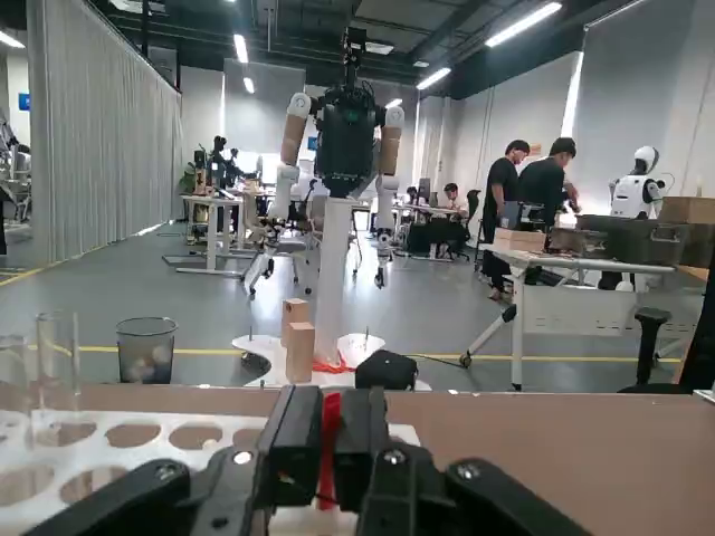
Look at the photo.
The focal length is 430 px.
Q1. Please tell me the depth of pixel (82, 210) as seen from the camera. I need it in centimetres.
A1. 445.0 cm

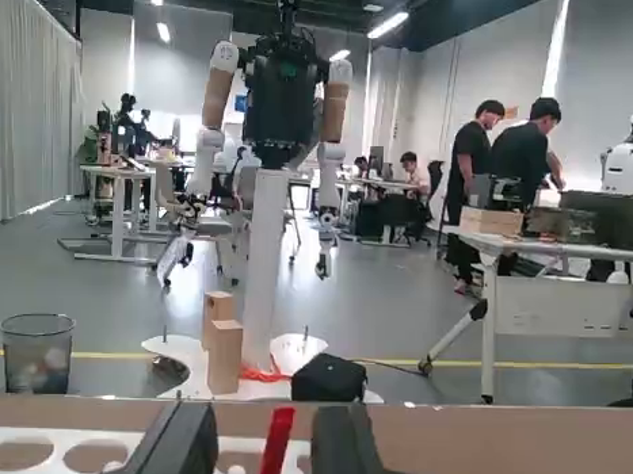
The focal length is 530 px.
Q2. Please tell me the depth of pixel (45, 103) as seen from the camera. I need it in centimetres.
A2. 664.1 cm

